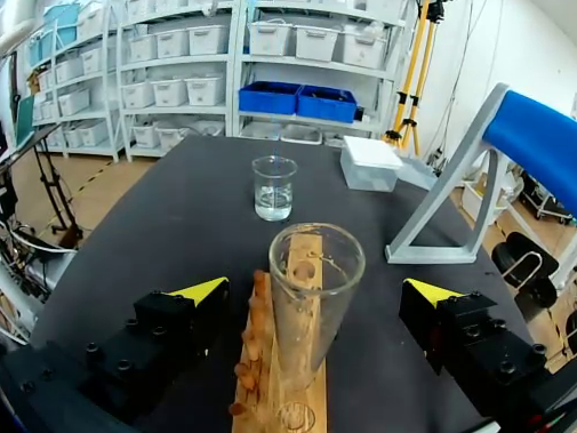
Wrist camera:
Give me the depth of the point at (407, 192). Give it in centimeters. 46.9 cm
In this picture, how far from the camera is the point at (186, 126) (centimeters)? 193.0 cm
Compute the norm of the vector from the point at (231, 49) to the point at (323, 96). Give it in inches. 34.2 in
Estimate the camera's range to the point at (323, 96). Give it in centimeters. 183.3 cm
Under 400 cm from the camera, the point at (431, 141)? yes
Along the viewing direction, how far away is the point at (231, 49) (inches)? 54.3 in
